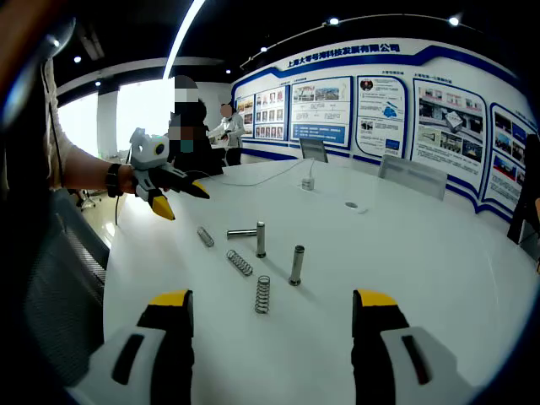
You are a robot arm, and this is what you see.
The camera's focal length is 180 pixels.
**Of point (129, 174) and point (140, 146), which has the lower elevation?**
point (129, 174)

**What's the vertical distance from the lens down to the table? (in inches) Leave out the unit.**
7.0

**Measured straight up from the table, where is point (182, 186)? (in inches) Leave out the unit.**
3.3

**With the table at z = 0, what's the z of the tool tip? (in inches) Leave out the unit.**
2.8

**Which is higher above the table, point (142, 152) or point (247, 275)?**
point (142, 152)

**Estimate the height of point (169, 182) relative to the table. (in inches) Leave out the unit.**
3.8

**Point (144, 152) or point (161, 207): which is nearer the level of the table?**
point (161, 207)

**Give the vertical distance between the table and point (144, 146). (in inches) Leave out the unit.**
6.8

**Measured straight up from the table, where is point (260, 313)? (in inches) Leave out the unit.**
0.0

